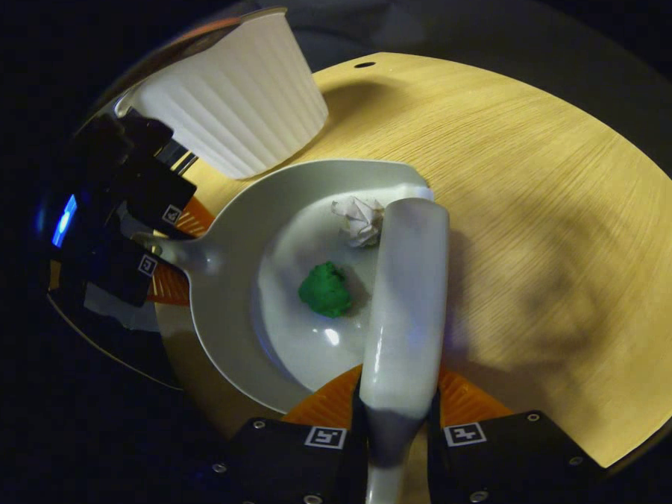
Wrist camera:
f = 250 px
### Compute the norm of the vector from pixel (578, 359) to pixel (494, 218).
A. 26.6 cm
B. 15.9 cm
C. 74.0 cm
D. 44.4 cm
B. 15.9 cm

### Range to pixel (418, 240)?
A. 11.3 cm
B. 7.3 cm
A. 11.3 cm

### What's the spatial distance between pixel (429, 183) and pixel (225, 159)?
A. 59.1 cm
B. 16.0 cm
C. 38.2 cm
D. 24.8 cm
D. 24.8 cm

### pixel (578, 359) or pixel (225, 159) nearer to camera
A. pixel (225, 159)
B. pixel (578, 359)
B. pixel (578, 359)

